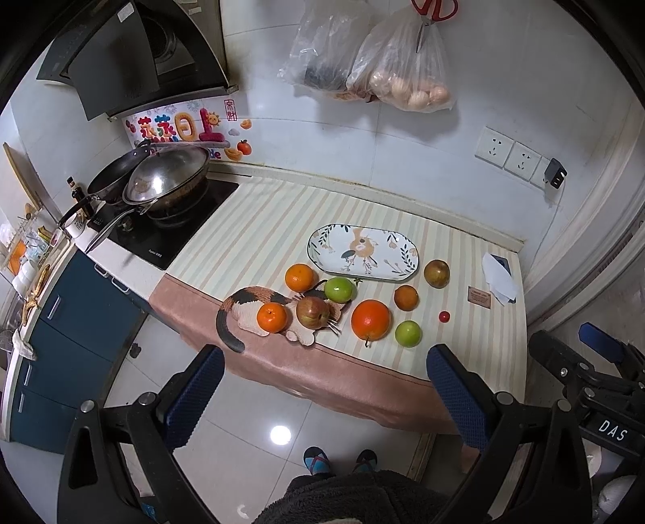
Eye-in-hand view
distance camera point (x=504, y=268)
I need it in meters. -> 0.552 meters
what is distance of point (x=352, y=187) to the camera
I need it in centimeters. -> 72.6 centimeters
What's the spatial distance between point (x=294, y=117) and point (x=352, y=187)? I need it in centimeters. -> 27.6 centimeters
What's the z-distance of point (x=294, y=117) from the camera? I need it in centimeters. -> 60.1 centimeters
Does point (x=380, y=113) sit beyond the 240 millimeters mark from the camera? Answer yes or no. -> Yes
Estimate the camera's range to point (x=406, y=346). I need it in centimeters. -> 46.4 centimeters
